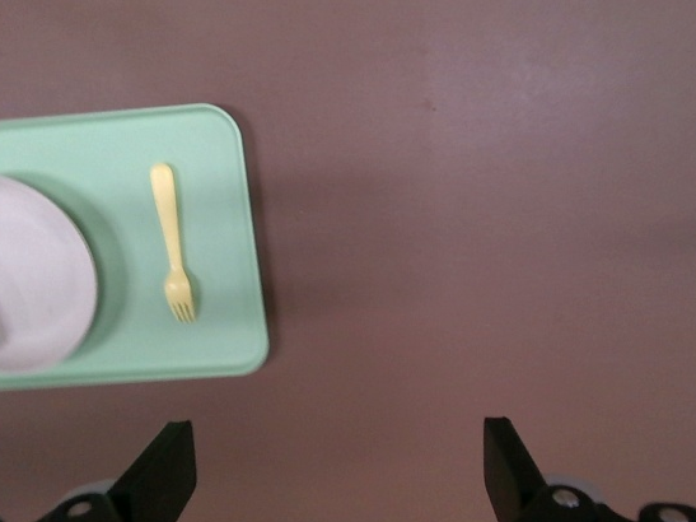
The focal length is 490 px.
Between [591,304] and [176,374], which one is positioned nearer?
[591,304]

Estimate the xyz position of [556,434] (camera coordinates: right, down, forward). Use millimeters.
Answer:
(219, 182, 508)

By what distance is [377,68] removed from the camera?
433mm

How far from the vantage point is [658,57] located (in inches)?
16.16

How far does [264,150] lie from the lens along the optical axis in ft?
1.509

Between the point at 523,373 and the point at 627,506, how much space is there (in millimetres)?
198

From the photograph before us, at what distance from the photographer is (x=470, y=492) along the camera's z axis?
53.3 cm

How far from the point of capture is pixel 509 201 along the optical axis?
45.2 cm

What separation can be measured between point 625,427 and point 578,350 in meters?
0.102

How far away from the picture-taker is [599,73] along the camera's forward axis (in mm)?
418

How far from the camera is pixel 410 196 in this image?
0.459 meters

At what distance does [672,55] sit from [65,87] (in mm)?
548

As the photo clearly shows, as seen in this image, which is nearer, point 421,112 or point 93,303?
point 421,112

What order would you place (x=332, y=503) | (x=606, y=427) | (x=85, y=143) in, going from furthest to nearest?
1. (x=332, y=503)
2. (x=606, y=427)
3. (x=85, y=143)

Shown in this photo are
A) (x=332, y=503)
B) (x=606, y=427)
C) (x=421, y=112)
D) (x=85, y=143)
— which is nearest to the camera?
(x=421, y=112)

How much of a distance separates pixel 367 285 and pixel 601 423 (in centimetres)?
28.4

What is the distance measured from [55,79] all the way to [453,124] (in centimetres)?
36.9

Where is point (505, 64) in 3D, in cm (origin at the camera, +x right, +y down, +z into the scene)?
(14.0, -17.4, 42.3)

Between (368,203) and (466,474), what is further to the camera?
(466,474)

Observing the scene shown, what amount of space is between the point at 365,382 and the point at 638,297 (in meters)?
0.282

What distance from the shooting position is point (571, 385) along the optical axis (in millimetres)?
493

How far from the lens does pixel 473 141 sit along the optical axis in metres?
0.442

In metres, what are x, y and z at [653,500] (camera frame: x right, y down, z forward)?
(0.329, 0.259, 0.517)
